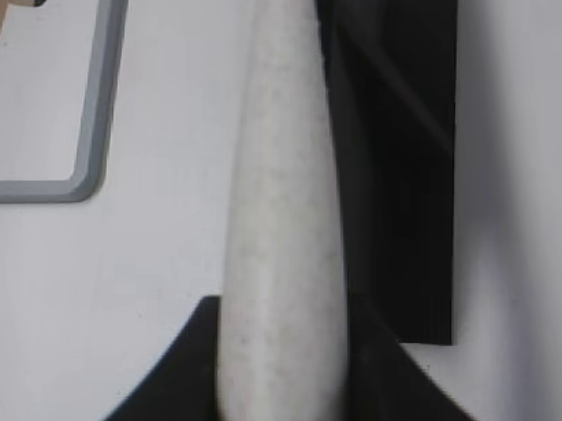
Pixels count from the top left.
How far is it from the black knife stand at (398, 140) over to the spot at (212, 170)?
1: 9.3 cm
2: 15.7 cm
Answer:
1
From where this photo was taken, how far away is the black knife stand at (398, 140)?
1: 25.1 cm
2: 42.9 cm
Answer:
1
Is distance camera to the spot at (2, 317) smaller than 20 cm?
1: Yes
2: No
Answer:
2
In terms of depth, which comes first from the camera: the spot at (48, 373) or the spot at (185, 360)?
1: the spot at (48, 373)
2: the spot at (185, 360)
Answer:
2
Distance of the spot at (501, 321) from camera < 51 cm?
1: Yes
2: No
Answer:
1
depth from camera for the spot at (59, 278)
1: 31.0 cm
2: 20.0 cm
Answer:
1
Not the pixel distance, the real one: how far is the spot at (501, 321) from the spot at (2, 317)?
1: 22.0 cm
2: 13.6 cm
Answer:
1
